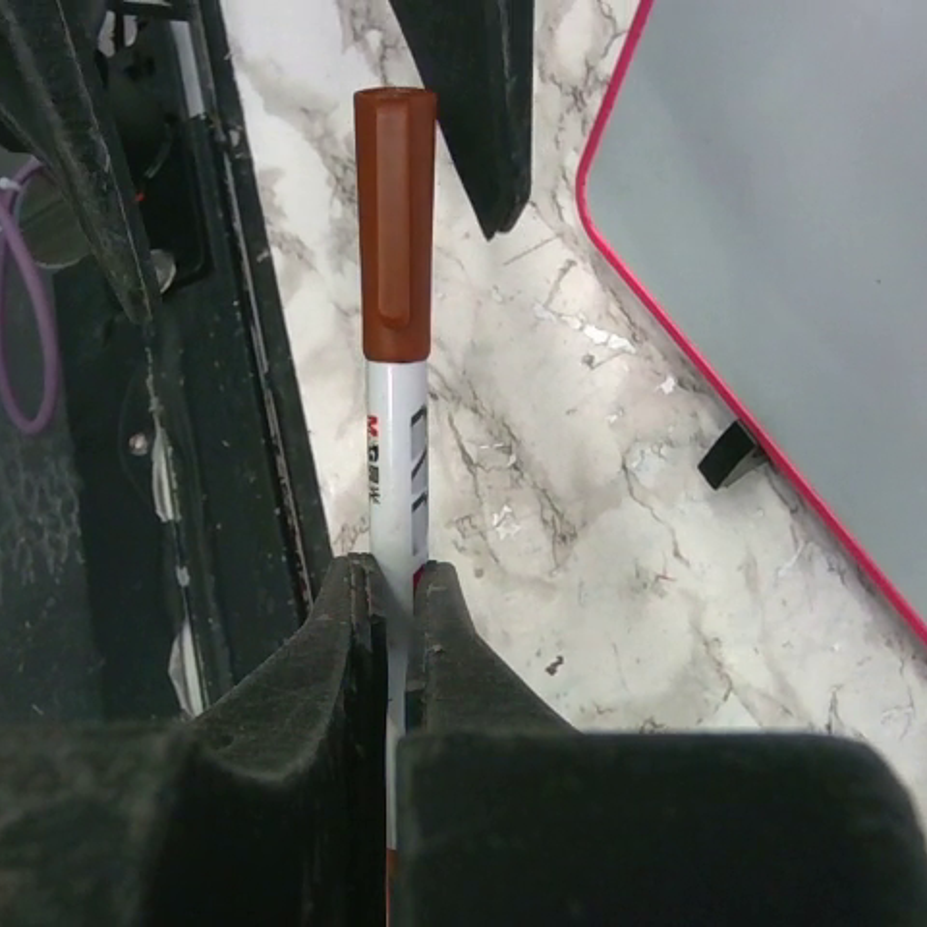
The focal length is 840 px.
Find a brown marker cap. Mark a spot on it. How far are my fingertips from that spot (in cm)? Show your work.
Where the fingertips would meet: at (408, 576), depth ≈ 14.9 cm
Brown marker cap: at (394, 111), depth ≈ 12.0 cm
Forward = object depth − fingertip depth = 12.0 − 14.9 = -2.9 cm
Right of the fingertips ≈ -0.1 cm
Down from the fingertips ≈ -7.0 cm
Total distance = √(forward² + right² + down²) = √((-2.9)² + (-0.1)² + (-7.0)²) = 7.6 cm
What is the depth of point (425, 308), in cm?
13.1
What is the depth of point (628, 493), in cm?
36.5
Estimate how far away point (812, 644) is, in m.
0.327
